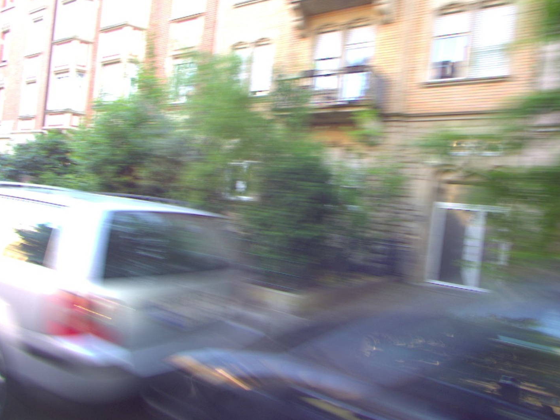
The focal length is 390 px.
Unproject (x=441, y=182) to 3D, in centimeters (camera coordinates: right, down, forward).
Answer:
(449, -74, 1066)

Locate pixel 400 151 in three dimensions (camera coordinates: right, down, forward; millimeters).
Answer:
(3491, -1623, 11169)

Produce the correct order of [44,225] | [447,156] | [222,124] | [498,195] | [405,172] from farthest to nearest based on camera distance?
[405,172], [222,124], [498,195], [447,156], [44,225]

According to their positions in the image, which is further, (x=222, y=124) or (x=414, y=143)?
(x=222, y=124)

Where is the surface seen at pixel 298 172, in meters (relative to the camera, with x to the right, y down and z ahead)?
(0.28, -0.53, 5.87)

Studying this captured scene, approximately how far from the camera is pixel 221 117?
6.29 m

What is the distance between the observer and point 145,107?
740cm

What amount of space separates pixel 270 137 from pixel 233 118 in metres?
1.46

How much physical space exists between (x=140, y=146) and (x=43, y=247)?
508cm

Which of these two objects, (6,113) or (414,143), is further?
(6,113)

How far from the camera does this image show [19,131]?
2441 centimetres

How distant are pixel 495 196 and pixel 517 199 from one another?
482 millimetres

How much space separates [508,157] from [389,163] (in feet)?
25.1

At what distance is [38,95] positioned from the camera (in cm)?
2347

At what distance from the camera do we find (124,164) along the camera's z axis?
8391 millimetres

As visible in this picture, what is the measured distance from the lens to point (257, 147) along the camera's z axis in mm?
6016

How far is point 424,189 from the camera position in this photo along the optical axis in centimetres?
1073

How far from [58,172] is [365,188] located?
27.6ft

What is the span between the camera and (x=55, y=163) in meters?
11.2

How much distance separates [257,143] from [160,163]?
259 cm

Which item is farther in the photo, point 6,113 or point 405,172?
point 6,113

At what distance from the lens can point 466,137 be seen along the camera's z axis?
12.7 feet

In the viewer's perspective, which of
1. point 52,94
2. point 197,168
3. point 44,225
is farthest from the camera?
point 52,94
